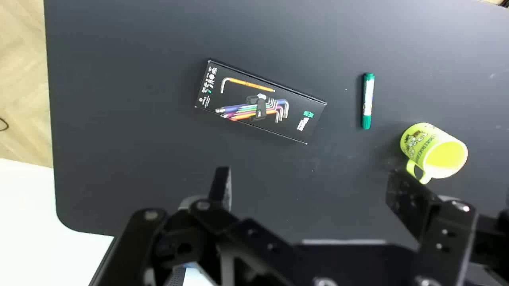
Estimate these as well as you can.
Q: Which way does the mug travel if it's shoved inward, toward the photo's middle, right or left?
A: Left.
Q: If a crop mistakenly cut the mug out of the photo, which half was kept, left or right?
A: Left.
